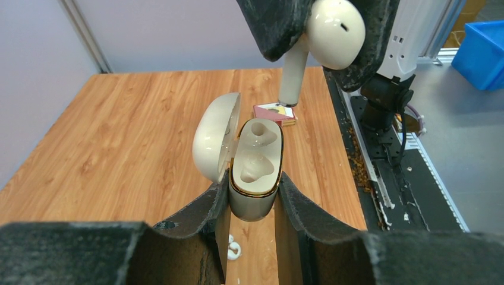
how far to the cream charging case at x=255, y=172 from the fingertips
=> Approximately 37 millimetres
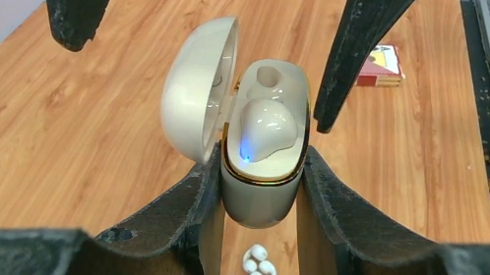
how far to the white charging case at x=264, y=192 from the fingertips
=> Approximately 44 millimetres
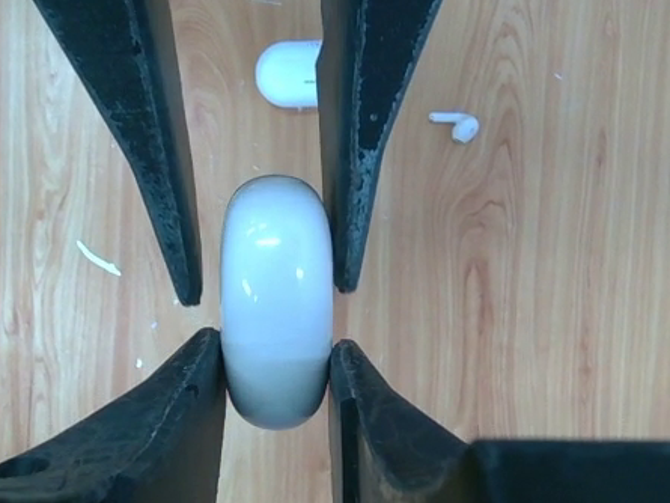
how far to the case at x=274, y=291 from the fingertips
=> Approximately 30 millimetres
